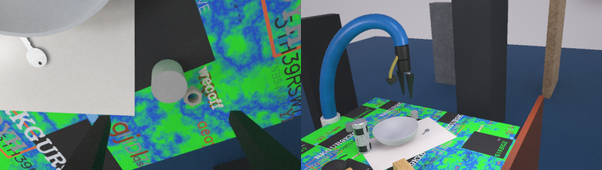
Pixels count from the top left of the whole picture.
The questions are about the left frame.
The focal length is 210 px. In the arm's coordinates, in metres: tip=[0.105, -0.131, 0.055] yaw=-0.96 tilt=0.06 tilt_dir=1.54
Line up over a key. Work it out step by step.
Key: at (35, 54)
Spot straight below the gripper: (163, 51)
Gap right in the picture: about -0.137 m
Gap up in the picture: about 0.000 m
Picture right, in the arm's axes = (cos(yaw), sin(yaw)) = (cos(-0.96), sin(-0.96)) = (0.574, -0.819)
Picture up, in the arm's axes = (-sin(yaw), cos(yaw)) = (0.819, 0.574)
Move = gap right * picture right + gap up * picture up = -0.137 * (0.574, -0.819) + 0.000 * (0.819, 0.574) = (-0.079, 0.112) m
Goal = tip + move = (0.105, -0.131) + (-0.079, 0.112) = (0.026, -0.019) m
Distance to move = sqrt((-0.079)^2 + 0.112^2) = 0.137 m
Lined up to begin with (within 0.02 m)? 0.137 >= 0.02, so no
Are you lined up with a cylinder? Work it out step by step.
Cylinder: at (168, 81)
Spot straight below the gripper: (163, 51)
Gap right in the picture: about 0.004 m
Gap up in the picture: about -0.021 m
Picture right, in the arm's axes = (cos(yaw), sin(yaw)) = (cos(-0.96), sin(-0.96)) = (0.574, -0.819)
Picture up, in the arm's axes = (-sin(yaw), cos(yaw)) = (0.819, 0.574)
Move = gap right * picture right + gap up * picture up = 0.004 * (0.574, -0.819) + (-0.021) * (0.819, 0.574) = (-0.015, -0.015) m
Goal = tip + move = (0.105, -0.131) + (-0.015, -0.015) = (0.090, -0.146) m
Distance to move = sqrt((-0.015)^2 + (-0.015)^2) = 0.021 m
Lined up (within 0.02 m)? 0.021 >= 0.02, so no
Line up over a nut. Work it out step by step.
Nut: at (193, 100)
Spot straight below the gripper: (163, 51)
Gap right in the picture: about 0.036 m
Gap up in the picture: about -0.059 m
Picture right, in the arm's axes = (cos(yaw), sin(yaw)) = (cos(-0.96), sin(-0.96)) = (0.574, -0.819)
Picture up, in the arm's axes = (-sin(yaw), cos(yaw)) = (0.819, 0.574)
Move = gap right * picture right + gap up * picture up = 0.036 * (0.574, -0.819) + (-0.059) * (0.819, 0.574) = (-0.028, -0.063) m
Goal = tip + move = (0.105, -0.131) + (-0.028, -0.063) = (0.077, -0.194) m
Distance to move = sqrt((-0.028)^2 + (-0.063)^2) = 0.069 m
Lined up to begin with (within 0.02 m)? 0.069 >= 0.02, so no
